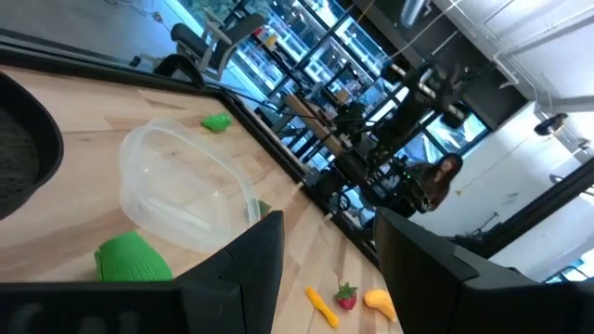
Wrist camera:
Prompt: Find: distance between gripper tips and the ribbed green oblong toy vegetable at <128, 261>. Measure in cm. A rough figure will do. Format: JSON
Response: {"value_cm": 18}

